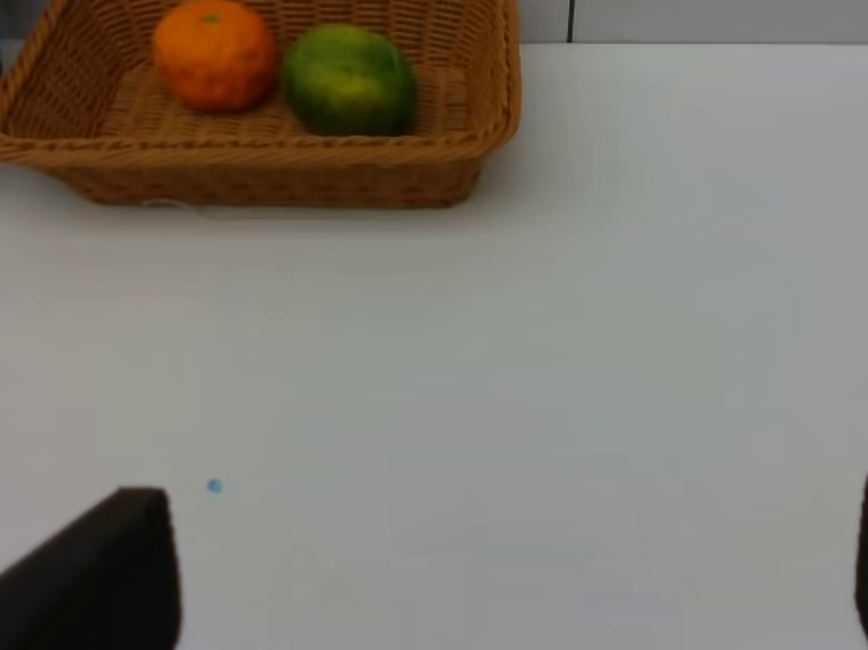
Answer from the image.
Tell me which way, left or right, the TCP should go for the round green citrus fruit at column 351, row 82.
left
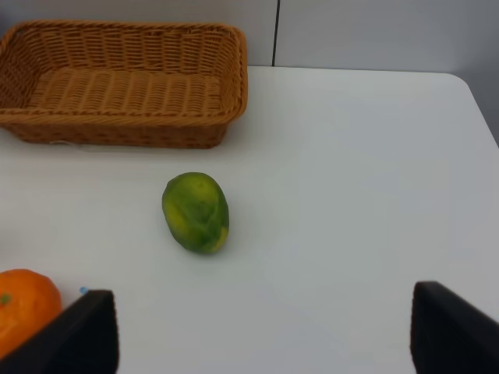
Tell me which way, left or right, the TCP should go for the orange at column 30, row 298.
left
